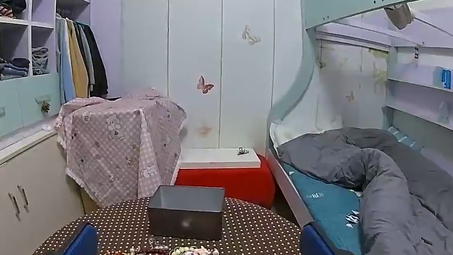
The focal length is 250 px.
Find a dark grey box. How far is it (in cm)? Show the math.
Position in the image: (178, 211)
Edges: (147, 210), (222, 214)
Size in the image = sqrt((222 - 147)^2 + (214 - 210)^2) = 75 px
Real size ≈ 14.0 cm
Depth = focal length * real size / size in the image = 250 * 14.0 / 75 = 46.7 cm
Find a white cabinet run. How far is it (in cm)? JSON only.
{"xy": [11, 209], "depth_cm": 77.7}
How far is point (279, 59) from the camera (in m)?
1.74
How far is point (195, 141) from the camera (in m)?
1.98
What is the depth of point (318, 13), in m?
1.35
